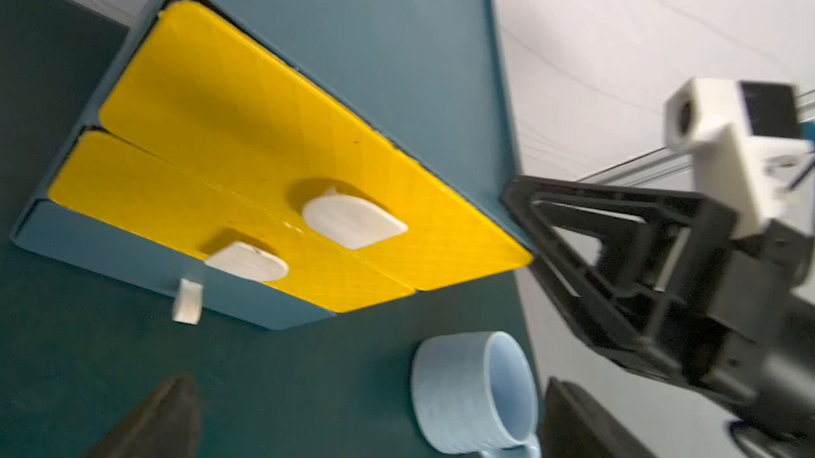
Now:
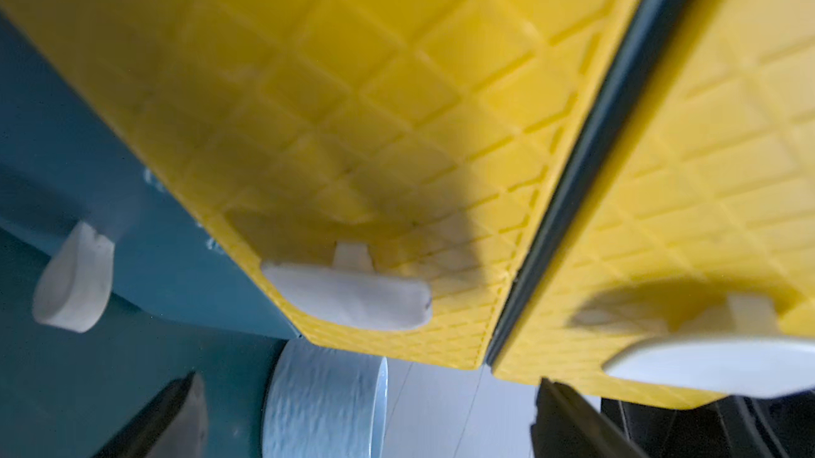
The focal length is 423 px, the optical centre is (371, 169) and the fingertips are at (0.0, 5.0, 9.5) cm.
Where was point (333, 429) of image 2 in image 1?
[461, 397]
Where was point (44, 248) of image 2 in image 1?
[173, 295]
